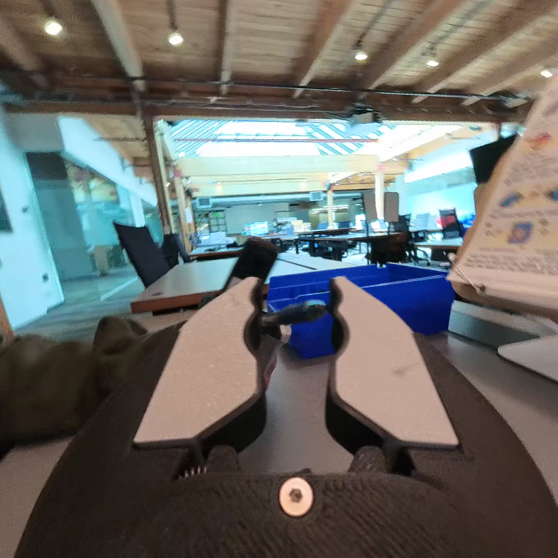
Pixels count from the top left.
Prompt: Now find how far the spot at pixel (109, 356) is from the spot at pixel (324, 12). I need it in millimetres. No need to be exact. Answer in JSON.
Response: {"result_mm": 4776}

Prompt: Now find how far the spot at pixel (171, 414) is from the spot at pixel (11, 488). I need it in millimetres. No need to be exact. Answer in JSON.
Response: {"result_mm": 303}

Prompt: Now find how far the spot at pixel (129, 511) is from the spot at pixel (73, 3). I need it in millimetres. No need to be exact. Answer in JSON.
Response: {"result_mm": 4957}

